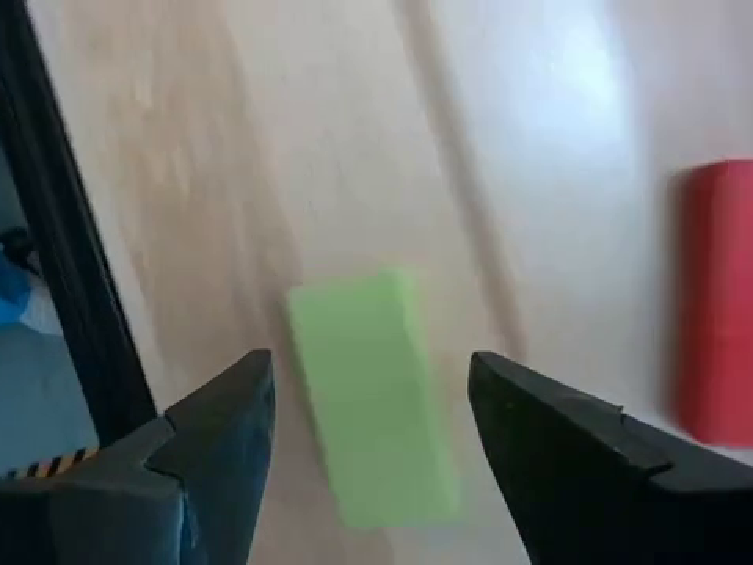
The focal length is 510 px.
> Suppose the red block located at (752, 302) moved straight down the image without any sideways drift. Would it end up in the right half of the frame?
Yes.
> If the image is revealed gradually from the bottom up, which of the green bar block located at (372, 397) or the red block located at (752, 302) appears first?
The green bar block.
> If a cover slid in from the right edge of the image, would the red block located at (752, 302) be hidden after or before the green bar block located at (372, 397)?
Before.
